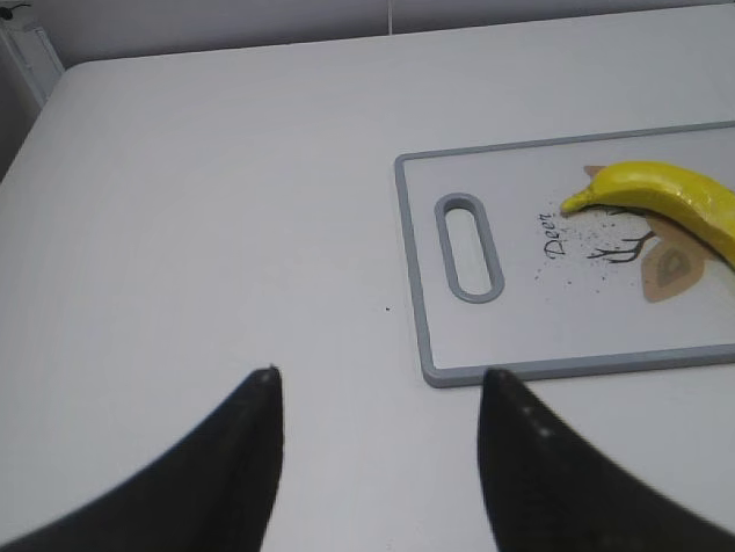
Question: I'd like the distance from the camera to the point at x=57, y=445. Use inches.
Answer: 14.5 in

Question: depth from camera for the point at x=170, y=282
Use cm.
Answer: 44.5 cm

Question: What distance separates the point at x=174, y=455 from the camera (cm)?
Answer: 8.4 cm

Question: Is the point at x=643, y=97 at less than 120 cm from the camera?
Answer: yes

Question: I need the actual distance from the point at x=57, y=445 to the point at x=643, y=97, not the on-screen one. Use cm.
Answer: 55.7 cm

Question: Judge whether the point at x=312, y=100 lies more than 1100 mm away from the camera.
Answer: no

